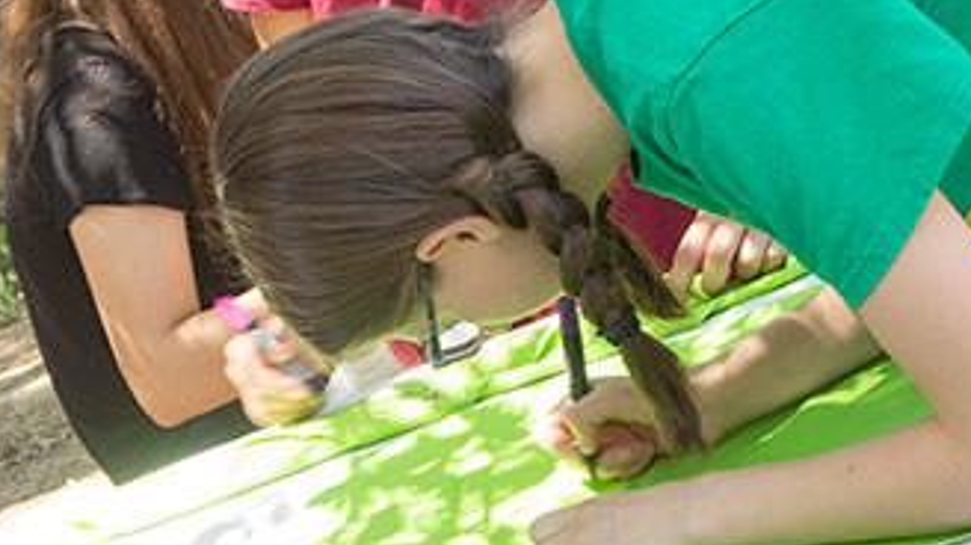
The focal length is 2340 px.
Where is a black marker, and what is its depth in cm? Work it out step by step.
Position in the image: (575, 362)
Edge pixels: (563, 294), (590, 478)
Apparent span = sqrt((590 - 563)^2 + (478 - 294)^2) = 186 px
Actual span ≈ 12.8 cm
Depth = focal length * actual span / apparent span = 2340 * 12.8 / 186 = 161.0 cm
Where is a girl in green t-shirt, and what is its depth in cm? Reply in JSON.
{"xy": [507, 217], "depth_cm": 145.3}
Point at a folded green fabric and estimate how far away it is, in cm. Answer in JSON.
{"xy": [454, 540], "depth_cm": 154.6}
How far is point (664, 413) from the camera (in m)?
1.528
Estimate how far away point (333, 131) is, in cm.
145.4
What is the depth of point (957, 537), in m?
1.314
